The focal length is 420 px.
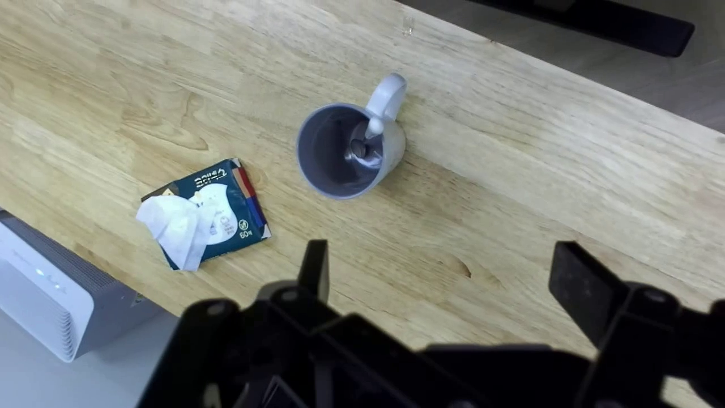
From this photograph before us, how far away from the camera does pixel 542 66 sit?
16.36 inches

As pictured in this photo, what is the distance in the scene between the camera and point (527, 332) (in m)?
0.475

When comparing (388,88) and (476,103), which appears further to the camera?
(476,103)

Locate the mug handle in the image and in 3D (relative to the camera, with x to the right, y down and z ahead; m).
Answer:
(389,93), at (0.023, -0.100, 0.367)

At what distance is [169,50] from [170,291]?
1.136 feet

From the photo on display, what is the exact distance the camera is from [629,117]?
15.84 inches

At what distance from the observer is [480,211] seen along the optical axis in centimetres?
46.3

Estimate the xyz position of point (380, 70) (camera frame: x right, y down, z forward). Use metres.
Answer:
(0.019, -0.152, 0.465)

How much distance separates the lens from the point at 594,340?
5.22 inches

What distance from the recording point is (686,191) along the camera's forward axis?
40.0 centimetres

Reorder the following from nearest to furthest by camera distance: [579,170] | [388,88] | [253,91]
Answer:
[388,88]
[579,170]
[253,91]

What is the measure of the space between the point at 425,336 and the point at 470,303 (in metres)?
0.074

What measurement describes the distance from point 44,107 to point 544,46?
3.418 feet

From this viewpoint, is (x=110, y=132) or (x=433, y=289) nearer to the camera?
(x=433, y=289)

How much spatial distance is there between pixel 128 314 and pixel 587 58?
1.380 metres

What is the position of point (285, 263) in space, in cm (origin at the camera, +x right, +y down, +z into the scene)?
(-10.6, 7.7, 55.6)

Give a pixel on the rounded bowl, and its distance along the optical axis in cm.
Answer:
(357, 148), 47.2 cm

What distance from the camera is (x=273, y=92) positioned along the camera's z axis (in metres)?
0.510

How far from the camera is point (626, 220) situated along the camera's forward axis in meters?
0.421
